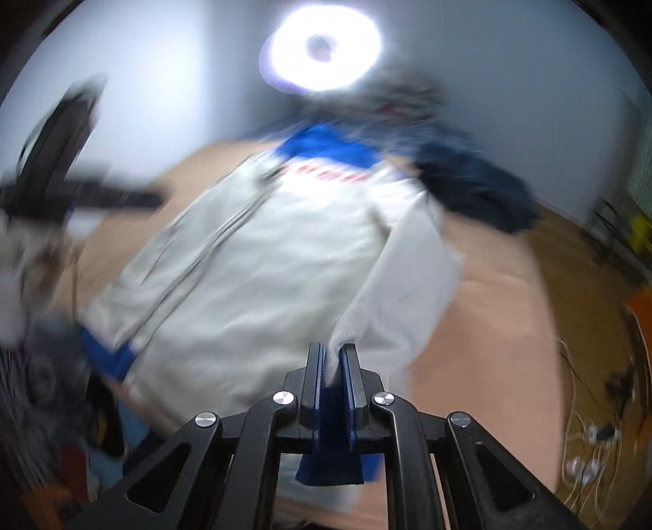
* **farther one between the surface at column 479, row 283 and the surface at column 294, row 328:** surface at column 479, row 283
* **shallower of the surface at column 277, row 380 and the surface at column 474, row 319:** surface at column 277, row 380
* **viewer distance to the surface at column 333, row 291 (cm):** 30.4
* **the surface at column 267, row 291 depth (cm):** 30.6
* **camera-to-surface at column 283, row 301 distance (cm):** 29.6
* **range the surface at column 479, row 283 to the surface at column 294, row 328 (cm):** 29.5
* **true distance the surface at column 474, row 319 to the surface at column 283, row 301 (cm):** 26.5
